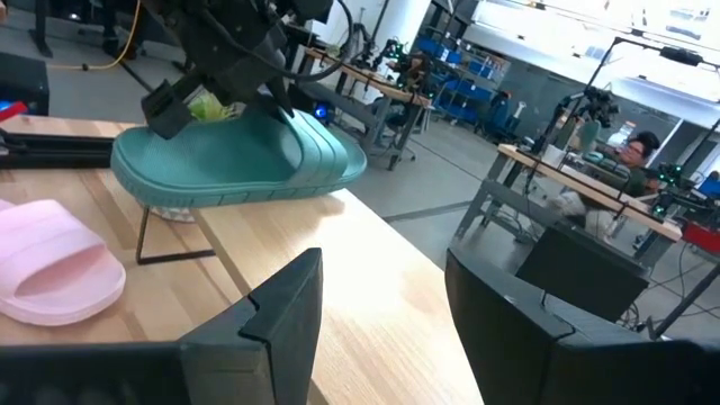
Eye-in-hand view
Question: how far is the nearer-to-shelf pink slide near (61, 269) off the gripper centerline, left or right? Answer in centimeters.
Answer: 28.9 centimeters to the left.

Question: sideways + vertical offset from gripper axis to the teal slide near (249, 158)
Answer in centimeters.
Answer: 12.0 centimeters to the left and 3.3 centimeters down.

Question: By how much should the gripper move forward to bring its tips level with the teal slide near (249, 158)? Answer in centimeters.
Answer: Approximately 26.0 centimeters.

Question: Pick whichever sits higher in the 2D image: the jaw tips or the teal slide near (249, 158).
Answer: The teal slide near (249, 158).

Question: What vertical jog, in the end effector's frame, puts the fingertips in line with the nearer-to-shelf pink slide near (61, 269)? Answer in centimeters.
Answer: 12.4 centimeters down.

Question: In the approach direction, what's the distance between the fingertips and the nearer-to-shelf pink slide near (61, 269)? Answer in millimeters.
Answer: Approximately 199 millimeters.

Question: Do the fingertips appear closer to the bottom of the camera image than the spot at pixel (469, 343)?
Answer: No.

